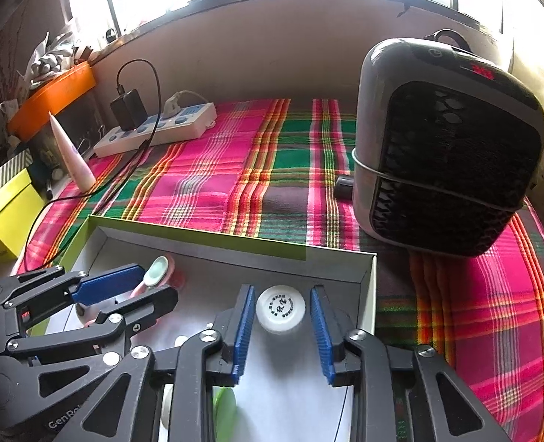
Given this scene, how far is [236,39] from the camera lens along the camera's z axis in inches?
12.54

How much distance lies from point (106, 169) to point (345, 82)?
43.9 cm

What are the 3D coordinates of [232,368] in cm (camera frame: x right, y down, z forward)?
(-1.4, 4.8, 6.4)

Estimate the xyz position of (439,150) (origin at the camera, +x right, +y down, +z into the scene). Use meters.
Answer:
(0.077, -0.034, 0.083)

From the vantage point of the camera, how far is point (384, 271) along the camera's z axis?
0.136m

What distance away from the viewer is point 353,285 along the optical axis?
132 millimetres

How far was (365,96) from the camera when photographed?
0.311 feet

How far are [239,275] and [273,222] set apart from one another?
50 mm

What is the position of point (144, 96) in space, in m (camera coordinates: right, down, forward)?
(-0.289, -0.284, 0.410)

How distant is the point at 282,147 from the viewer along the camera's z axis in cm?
24.9

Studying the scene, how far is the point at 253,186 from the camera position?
20.4 centimetres

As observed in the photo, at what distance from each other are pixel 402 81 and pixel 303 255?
101 mm

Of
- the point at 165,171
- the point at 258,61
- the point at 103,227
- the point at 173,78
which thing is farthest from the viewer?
the point at 173,78

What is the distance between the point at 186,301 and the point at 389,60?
0.589 ft

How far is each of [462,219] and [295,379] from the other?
13.0cm

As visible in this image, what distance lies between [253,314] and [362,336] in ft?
0.163

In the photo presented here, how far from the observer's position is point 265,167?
0.749 ft

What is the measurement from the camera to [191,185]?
0.223m

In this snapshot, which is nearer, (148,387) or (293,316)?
(148,387)

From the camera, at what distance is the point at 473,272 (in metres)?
0.121

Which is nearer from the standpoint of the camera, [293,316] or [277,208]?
[293,316]

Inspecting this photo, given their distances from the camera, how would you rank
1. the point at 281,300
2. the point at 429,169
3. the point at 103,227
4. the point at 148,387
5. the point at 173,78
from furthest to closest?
the point at 173,78
the point at 103,227
the point at 281,300
the point at 429,169
the point at 148,387
